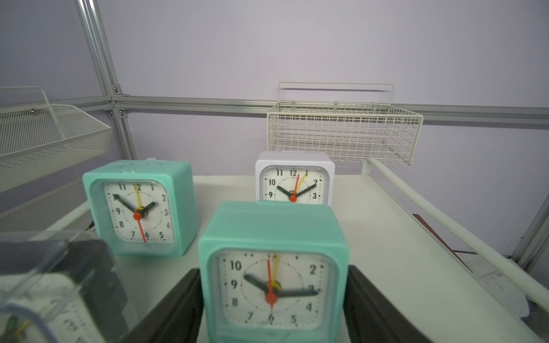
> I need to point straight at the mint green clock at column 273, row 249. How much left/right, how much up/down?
Move 0.0 cm to the right and 3.2 cm up.
